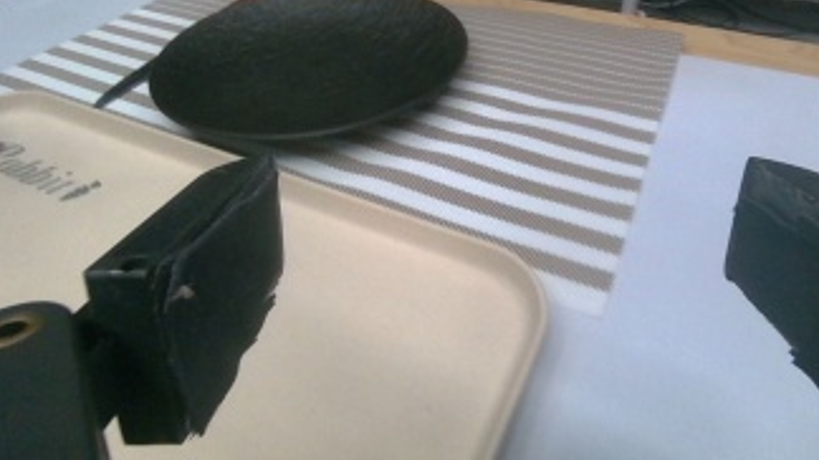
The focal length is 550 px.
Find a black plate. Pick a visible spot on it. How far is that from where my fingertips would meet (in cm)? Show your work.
Where the fingertips would meet: at (492, 188), depth ≈ 11.2 cm
Black plate: at (302, 64), depth ≈ 38.3 cm
Forward = object depth − fingertip depth = 38.3 − 11.2 = 27.1 cm
Right of the fingertips ≈ -11.1 cm
Down from the fingertips ≈ -7.1 cm
Distance = √(forward² + right² + down²) = √(27.1² + (-11.1)² + (-7.1)²) = 30.1 cm
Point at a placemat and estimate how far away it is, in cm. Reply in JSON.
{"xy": [514, 163], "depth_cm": 30.4}
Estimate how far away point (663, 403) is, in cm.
19.6
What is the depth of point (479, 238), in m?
0.26
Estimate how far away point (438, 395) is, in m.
0.20
